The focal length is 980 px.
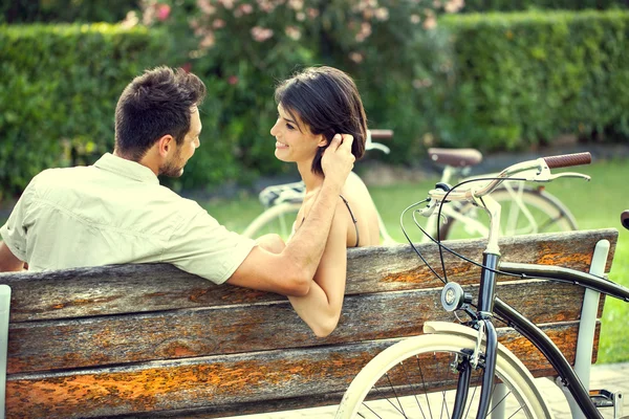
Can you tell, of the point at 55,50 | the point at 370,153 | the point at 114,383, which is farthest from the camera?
the point at 370,153

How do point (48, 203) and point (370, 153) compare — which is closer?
point (48, 203)

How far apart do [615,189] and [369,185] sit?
3072 millimetres

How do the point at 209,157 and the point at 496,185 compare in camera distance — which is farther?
the point at 209,157

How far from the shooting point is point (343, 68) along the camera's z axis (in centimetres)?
1214

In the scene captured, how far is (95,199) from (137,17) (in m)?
10.4

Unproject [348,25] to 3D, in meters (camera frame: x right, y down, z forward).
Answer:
(0.41, -2.20, 11.68)

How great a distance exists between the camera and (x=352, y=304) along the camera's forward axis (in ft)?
9.31

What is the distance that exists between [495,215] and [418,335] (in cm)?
40

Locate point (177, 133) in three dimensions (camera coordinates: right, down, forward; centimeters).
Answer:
(-41, -23, 296)

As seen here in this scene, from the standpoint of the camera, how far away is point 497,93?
13727 mm

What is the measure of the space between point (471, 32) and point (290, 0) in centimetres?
355

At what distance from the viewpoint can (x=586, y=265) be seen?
3.06m

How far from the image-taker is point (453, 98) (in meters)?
13.4

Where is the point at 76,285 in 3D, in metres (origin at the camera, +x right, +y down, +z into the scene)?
(-0.61, 0.19, 2.50)

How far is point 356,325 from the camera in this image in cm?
286

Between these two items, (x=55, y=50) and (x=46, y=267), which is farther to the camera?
(x=55, y=50)

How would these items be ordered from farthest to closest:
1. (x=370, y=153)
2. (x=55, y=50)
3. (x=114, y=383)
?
(x=370, y=153), (x=55, y=50), (x=114, y=383)

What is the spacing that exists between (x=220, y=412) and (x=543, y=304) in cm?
106

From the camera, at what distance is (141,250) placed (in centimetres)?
264

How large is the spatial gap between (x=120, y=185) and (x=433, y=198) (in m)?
0.91

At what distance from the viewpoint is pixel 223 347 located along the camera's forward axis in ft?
8.86

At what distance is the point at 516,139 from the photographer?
1392cm
